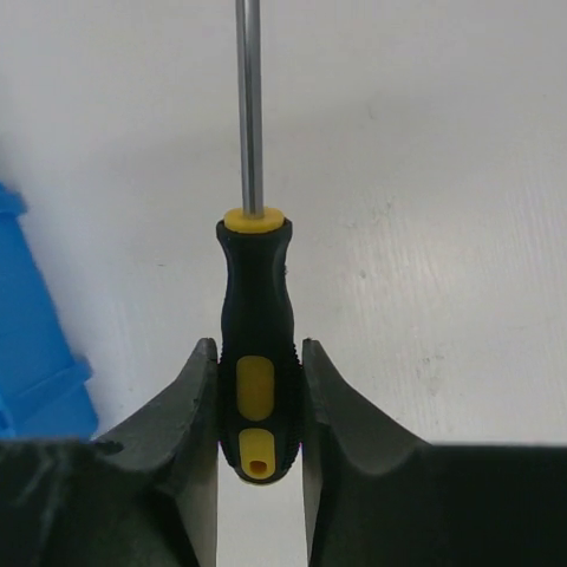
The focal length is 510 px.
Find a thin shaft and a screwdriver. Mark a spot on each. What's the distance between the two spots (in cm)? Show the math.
Thin shaft: at (252, 212), depth ≈ 12.7 cm
Screwdriver: at (259, 392), depth ≈ 13.5 cm
Difference across the image ≈ 4.6 cm
Depth difference = 13.5 − 12.7 = 0.8 cm
Straight-line distance = √(difference across the image² + depth difference²) = √(4.6² + 0.8²) = 4.7 cm
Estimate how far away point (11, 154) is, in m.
0.380
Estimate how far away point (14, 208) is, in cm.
37.4
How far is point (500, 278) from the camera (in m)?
0.361
